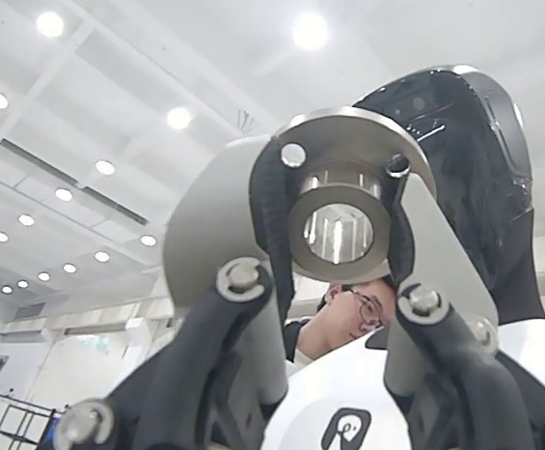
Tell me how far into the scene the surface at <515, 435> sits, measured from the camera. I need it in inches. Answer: 2.6 inches
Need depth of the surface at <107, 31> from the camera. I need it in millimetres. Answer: 3869 millimetres
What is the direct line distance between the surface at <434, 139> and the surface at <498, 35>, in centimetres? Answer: 327.0 centimetres
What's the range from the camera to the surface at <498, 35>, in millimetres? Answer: 3030 millimetres
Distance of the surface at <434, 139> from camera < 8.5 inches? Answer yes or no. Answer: no
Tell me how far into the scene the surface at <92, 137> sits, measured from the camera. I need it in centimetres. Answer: 518.1 centimetres
